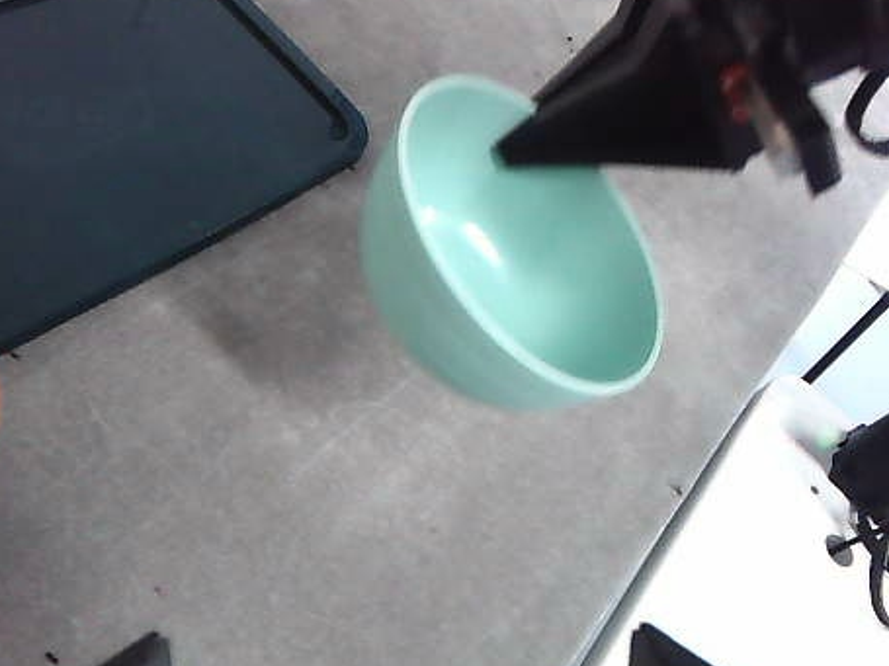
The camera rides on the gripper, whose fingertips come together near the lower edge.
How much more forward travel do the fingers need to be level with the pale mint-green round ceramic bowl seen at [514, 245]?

around 267 mm

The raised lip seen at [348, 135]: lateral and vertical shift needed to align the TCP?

31 mm to the left, 57 mm up

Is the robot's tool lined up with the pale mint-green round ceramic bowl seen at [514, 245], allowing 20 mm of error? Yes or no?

no

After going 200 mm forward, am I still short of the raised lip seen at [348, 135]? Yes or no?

yes

